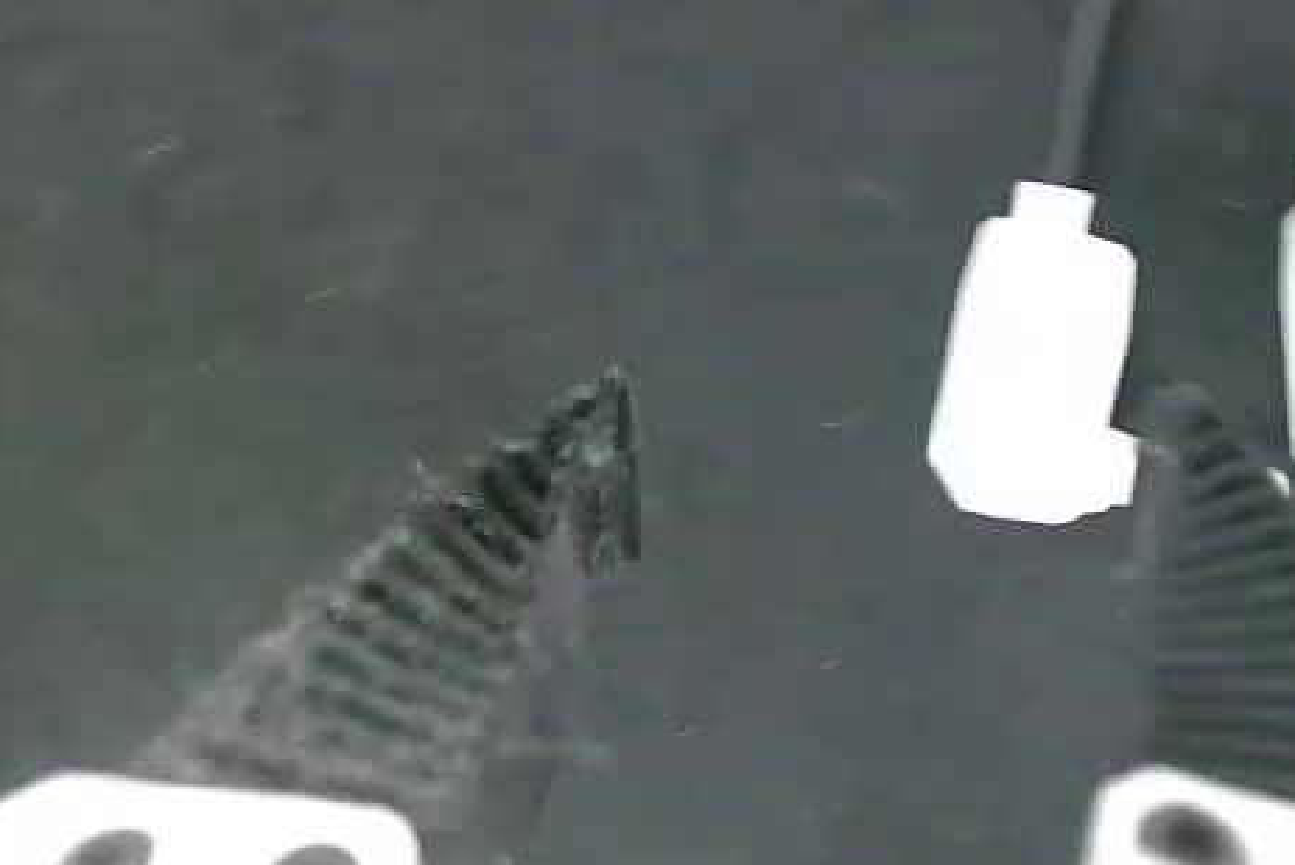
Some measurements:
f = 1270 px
How far does the white plug lie from the point of view of this shot (cm)? Number only. -> 22
How wide does the white plug measure (cm)? Number only. -> 3
What length does the white plug have (cm)? Number only. -> 6
